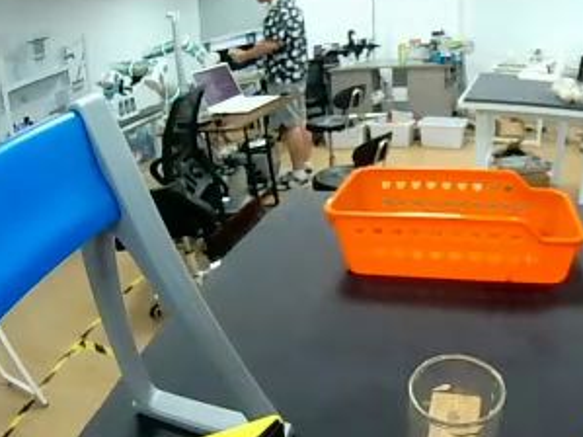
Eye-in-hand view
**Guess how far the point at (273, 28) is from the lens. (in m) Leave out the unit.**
2.47

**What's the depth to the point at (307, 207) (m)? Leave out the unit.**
0.71

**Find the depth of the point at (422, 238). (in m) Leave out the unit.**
0.43

